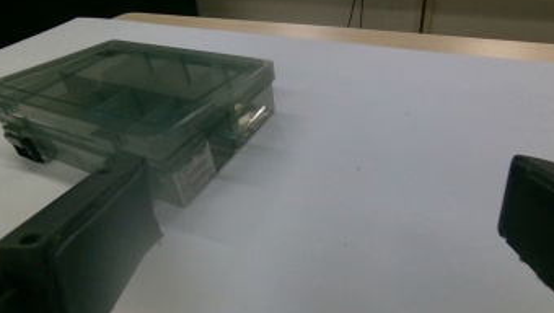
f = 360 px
more distant of the point at column 447, row 201 / the point at column 527, row 119: point at column 527, row 119
depth to the point at column 476, row 165 (mm): 232
the point at column 103, row 256 distance from lens (mm): 72
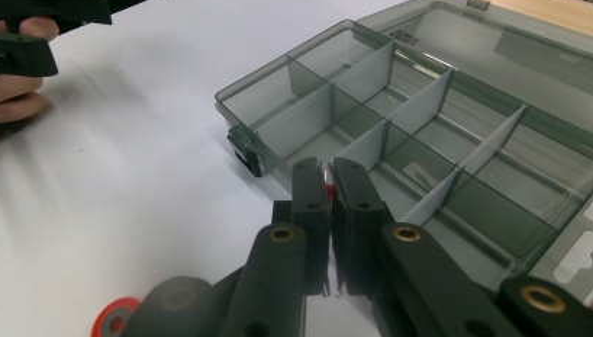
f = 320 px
more distant of the box at column 397, row 115 / the point at column 273, row 314: box at column 397, row 115
depth to the wheel at column 110, row 321 (mm): 168
the point at column 371, row 241 distance from lens (mm): 75
